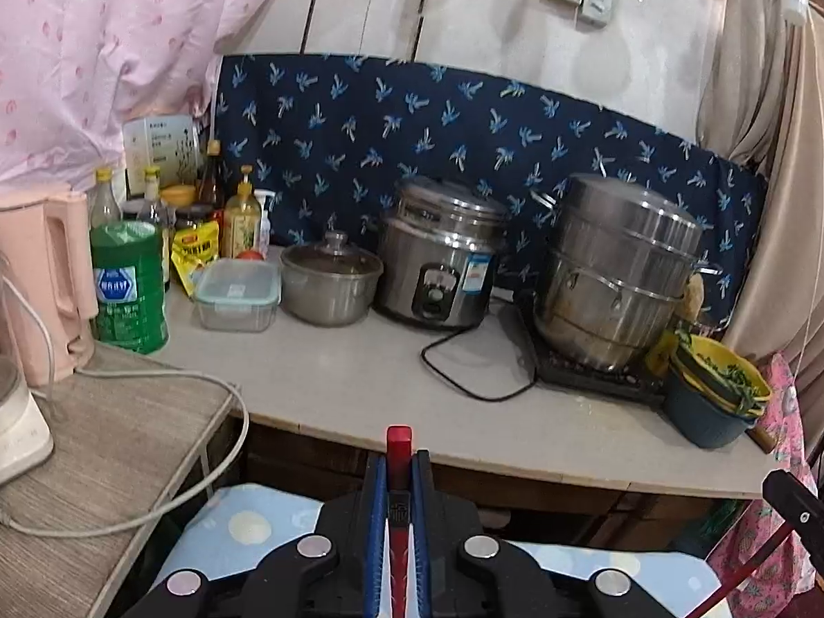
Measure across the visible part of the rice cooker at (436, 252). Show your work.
Real size ≈ 22.0 cm
Edge pixels: (381, 239), (496, 268)
Apparent size = √((496 − 381)² + (268 − 239)²) = 119 px
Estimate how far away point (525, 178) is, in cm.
89.3
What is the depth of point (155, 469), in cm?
37.3
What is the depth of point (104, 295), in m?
0.49
